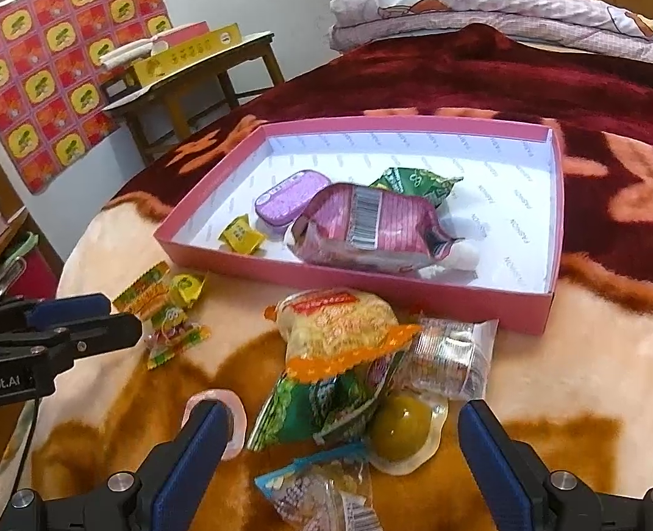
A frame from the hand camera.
Question: Quick sanity check: the noodle packet more than 270mm out from the camera? Yes or no? If it isn't there, say unknown.
Answer: No.

Question: Give me the direct distance from the surface at [497, 252] to the surface at [248, 158]. Use a full sentence.
Answer: The distance of the surface at [497, 252] from the surface at [248, 158] is about 258mm.

Question: Depth reading at the green packet near [321, 401]? Use a full sentence. If it isn't there, say unknown.
Answer: The range from the camera to the green packet near [321, 401] is 144mm.

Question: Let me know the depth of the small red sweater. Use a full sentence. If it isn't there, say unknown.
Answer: unknown

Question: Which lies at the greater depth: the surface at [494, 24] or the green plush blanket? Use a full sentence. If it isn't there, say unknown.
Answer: unknown

Question: For this image, determine the depth of the surface at [69, 135]. Use a full sentence.
Answer: From the viewpoint of this photo, the surface at [69, 135] is 1122mm away.

